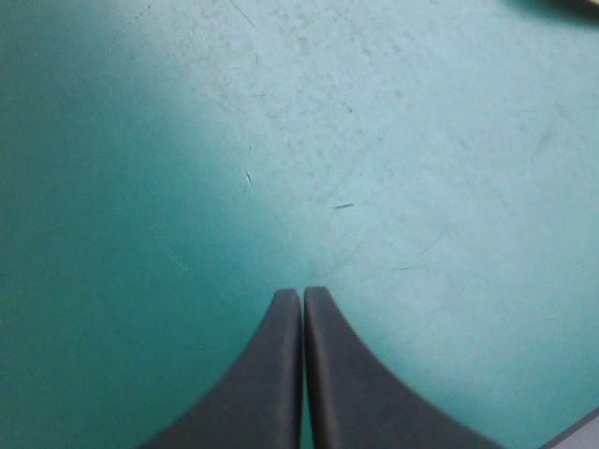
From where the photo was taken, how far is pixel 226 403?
6.9 cm

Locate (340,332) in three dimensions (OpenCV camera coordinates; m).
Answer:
(0.009, 0.026, 0.092)

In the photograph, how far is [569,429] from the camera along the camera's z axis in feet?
0.60

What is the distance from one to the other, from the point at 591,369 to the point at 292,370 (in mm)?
162

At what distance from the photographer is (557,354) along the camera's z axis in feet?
0.61

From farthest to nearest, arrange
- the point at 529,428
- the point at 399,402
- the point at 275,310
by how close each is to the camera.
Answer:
the point at 529,428, the point at 275,310, the point at 399,402

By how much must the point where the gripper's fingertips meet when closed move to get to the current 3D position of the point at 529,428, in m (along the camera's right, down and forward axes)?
(0.090, 0.058, 0.063)

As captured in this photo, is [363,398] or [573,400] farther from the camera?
[573,400]

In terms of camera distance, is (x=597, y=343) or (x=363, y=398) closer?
(x=363, y=398)

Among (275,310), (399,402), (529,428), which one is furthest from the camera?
(529,428)

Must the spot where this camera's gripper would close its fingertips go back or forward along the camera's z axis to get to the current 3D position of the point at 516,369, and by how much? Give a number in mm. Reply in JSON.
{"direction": "forward", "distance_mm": 65}

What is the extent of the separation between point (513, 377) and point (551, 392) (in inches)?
0.64

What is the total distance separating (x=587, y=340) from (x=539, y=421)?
0.04 metres

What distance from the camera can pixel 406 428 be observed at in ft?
0.20

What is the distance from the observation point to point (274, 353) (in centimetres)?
8.5

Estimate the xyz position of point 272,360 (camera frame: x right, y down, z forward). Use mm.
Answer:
(-4, 28, 82)

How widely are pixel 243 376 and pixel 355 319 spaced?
0.357 feet

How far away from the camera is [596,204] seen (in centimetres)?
19.2

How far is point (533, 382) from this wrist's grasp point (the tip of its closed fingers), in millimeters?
120

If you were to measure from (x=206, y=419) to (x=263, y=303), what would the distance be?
0.359ft

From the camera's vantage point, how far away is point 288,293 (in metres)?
0.11

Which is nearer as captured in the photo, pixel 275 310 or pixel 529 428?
pixel 275 310

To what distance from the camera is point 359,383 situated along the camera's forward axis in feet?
0.24

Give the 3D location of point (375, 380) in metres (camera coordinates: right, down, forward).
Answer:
(0.013, 0.029, 0.075)

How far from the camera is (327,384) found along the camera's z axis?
0.244 ft

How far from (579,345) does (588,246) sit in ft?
0.13
